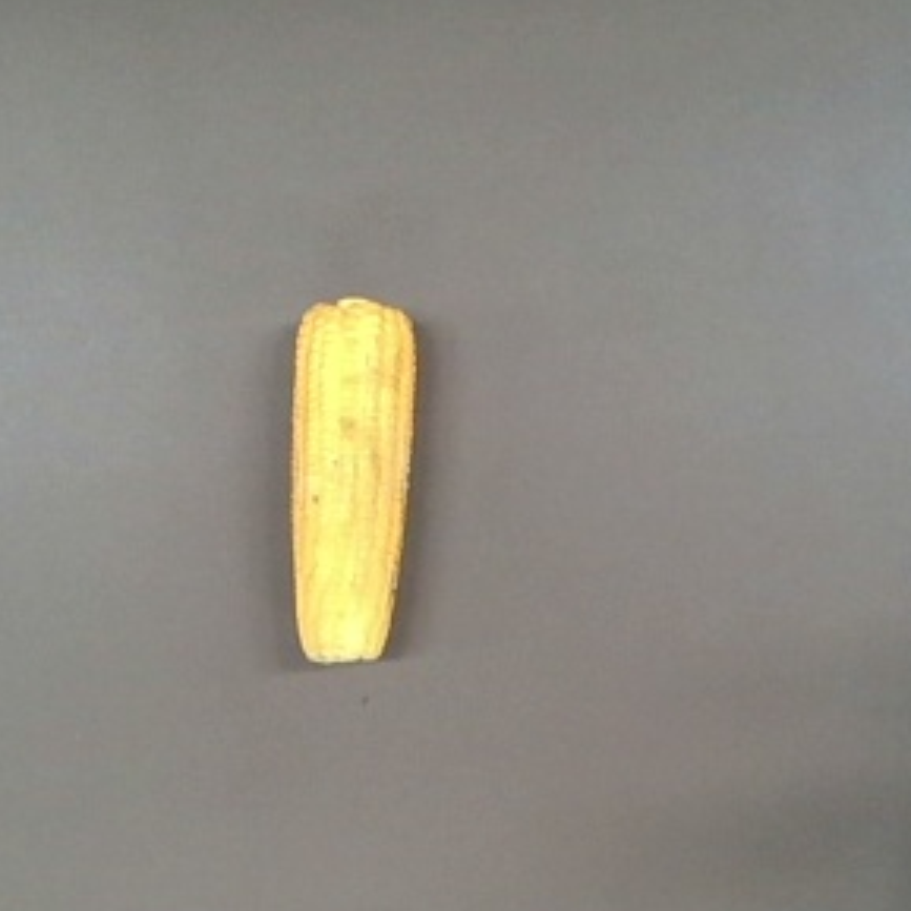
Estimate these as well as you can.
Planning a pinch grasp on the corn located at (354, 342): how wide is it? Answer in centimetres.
4.8 centimetres

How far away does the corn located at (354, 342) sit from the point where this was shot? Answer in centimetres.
50.6 centimetres

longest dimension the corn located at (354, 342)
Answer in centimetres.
15.3 centimetres

